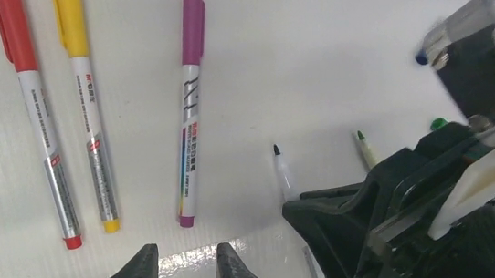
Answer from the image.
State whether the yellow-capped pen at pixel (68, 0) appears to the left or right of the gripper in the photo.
left
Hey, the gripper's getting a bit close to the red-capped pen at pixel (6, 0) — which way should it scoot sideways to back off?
right
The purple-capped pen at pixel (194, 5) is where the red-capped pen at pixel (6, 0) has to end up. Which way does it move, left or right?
right
